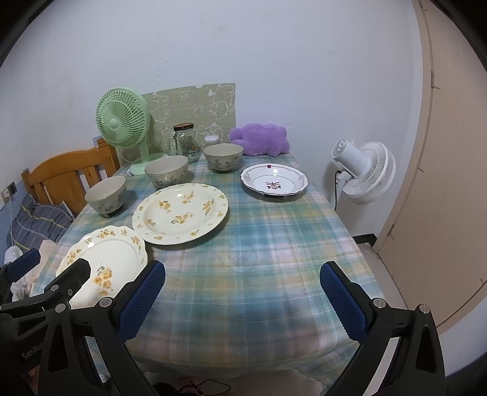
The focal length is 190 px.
Operator: Suppose the picture is spun 180°: on which side of the white fan does the purple plush land, right or left?
1. left 2. right
Robot: 2
Operator: After turning this image 90 degrees to the left, is the white fan in the bottom or top half?
1. top 2. bottom
Robot: 1
